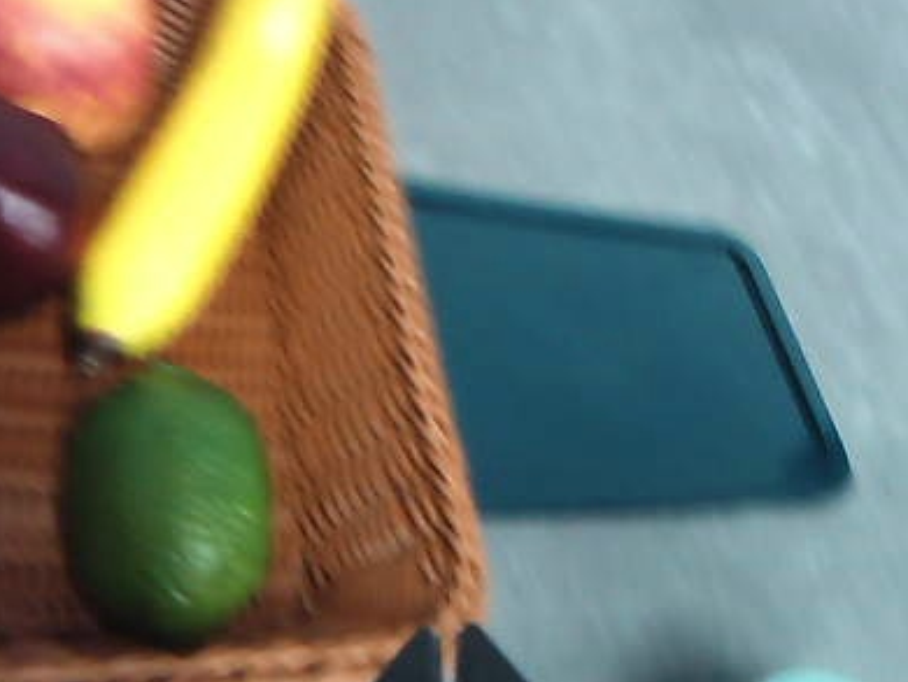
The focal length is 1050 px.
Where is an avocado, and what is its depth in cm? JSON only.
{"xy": [168, 503], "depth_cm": 27.9}
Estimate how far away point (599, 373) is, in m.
0.475
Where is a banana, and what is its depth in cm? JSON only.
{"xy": [213, 133], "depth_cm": 35.7}
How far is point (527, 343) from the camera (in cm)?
46.2
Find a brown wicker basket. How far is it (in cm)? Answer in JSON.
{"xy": [389, 403], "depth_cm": 34.4}
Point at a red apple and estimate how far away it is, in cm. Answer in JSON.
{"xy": [45, 19], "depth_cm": 32.5}
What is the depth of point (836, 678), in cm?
45.2
